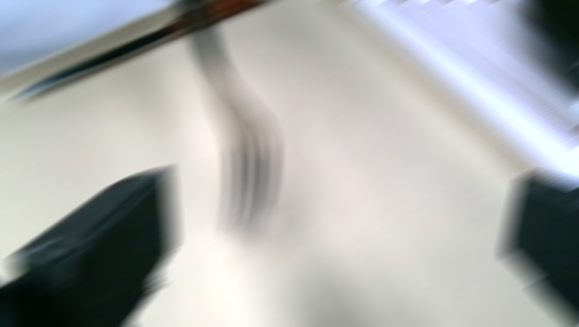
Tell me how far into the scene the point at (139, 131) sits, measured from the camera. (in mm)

Around 209 mm

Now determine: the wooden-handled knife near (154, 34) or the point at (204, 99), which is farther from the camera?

The wooden-handled knife near (154, 34)

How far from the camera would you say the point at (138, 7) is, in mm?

Around 277 mm

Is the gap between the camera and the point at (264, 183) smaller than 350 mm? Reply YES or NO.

YES

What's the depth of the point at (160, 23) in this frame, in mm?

Around 251 mm

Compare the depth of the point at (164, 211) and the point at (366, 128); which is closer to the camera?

The point at (164, 211)

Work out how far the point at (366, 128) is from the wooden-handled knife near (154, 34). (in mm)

Around 166 mm

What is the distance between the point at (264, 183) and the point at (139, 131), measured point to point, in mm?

Around 87 mm

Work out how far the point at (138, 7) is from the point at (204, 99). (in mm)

Around 125 mm

